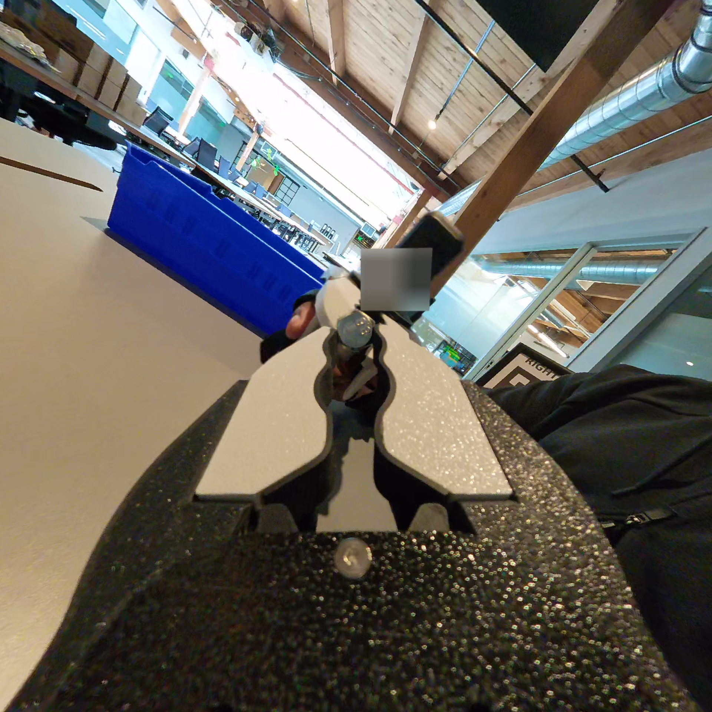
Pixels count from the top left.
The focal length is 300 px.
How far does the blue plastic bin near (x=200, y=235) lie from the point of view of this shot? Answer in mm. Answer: 370 mm
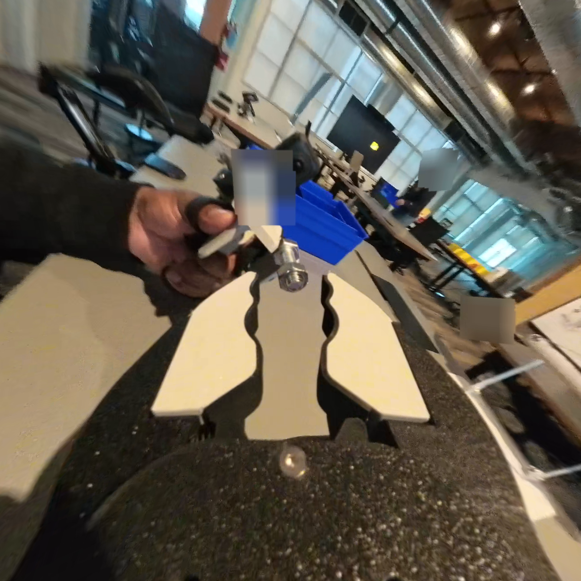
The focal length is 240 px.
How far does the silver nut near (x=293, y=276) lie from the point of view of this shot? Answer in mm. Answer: 136 mm
